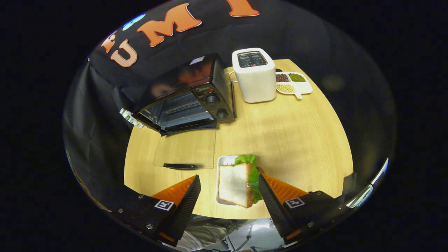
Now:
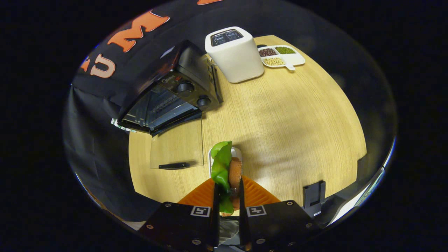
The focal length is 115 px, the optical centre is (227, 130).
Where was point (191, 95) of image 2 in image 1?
[217, 107]
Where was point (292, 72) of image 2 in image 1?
[298, 100]
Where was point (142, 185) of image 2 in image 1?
[134, 180]
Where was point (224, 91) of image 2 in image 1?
[238, 107]
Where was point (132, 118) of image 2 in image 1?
[147, 113]
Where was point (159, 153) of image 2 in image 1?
[164, 152]
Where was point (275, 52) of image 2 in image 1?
[288, 79]
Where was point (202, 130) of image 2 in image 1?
[214, 139]
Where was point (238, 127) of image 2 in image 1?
[246, 141]
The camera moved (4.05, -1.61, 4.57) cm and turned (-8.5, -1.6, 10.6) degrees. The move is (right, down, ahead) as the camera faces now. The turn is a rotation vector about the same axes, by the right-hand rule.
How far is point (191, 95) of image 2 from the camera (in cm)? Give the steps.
Match in image 1: (217, 107)
Lens distortion: too large to triangulate
Depth: about 24.9 cm
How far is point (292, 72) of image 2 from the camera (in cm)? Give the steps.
Match in image 1: (298, 100)
Lens distortion: too large to triangulate
Depth: about 25.9 cm
